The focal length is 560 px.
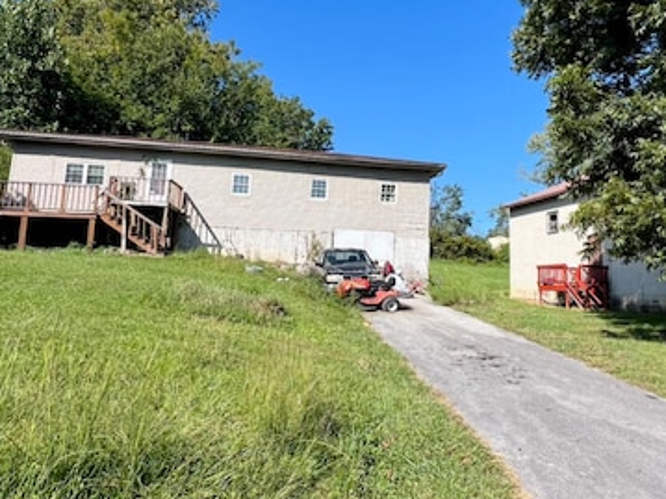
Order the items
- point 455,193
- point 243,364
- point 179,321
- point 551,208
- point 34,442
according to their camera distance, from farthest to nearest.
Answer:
point 455,193 → point 551,208 → point 179,321 → point 243,364 → point 34,442

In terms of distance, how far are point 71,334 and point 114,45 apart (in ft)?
101

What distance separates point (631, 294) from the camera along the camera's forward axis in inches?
628

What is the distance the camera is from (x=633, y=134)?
9.76m

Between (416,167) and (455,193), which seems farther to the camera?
(455,193)

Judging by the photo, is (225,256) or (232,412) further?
(225,256)

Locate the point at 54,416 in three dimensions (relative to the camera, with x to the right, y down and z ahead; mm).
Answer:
(-1410, 834, 3177)

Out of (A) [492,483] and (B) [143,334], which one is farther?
(B) [143,334]

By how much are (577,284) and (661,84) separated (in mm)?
9174

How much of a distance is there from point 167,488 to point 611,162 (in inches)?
399

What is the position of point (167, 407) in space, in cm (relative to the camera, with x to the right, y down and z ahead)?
(-102, 97, 381)

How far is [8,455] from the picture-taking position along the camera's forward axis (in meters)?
2.77

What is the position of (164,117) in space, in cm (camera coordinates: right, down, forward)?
(-938, -750, 3211)

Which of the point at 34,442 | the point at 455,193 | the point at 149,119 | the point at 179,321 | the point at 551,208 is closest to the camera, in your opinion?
the point at 34,442

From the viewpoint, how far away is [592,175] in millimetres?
10826

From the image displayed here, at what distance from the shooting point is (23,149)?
815 inches

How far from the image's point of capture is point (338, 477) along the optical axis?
383 centimetres

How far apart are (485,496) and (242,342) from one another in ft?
13.7

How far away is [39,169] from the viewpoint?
67.9ft

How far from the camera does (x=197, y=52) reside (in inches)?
1311

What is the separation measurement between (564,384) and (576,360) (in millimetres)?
1824

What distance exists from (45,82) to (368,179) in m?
18.5

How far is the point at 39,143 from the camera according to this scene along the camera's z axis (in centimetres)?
2071
